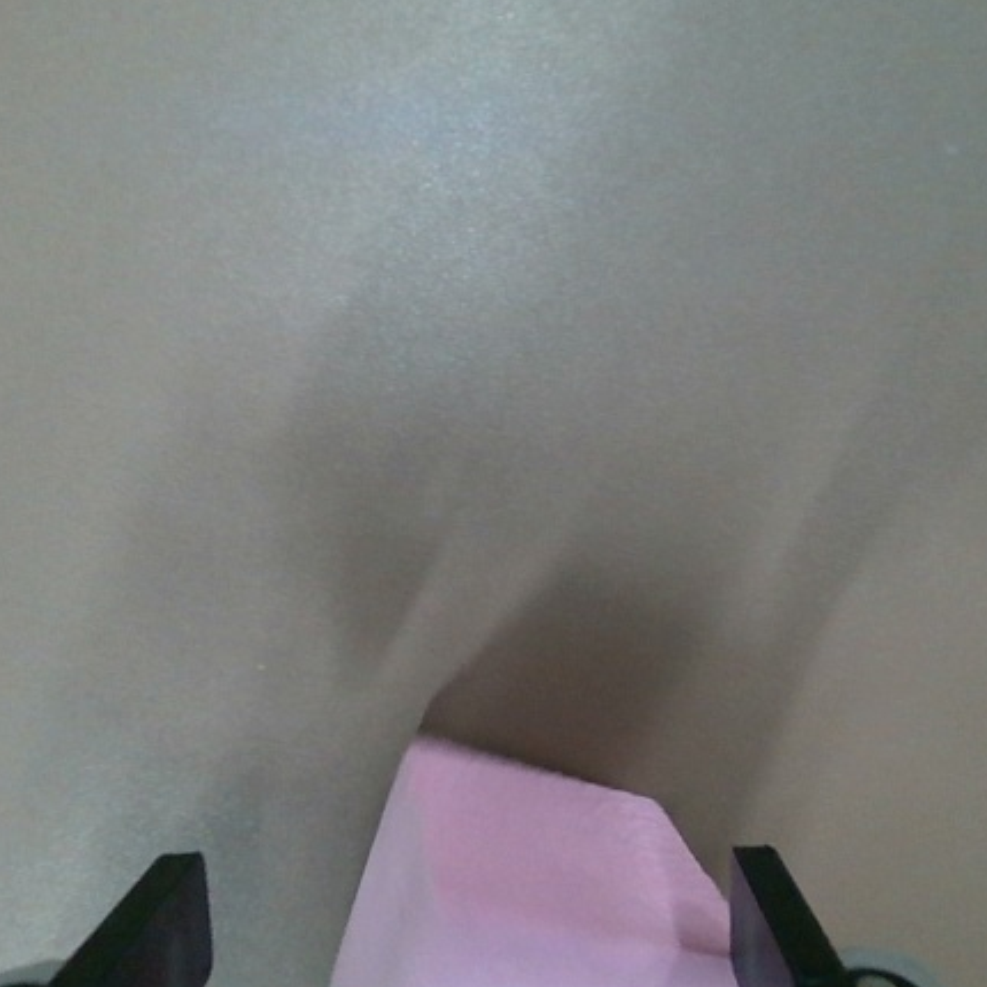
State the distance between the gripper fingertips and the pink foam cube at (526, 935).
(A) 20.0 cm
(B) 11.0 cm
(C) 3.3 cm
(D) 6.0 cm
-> C
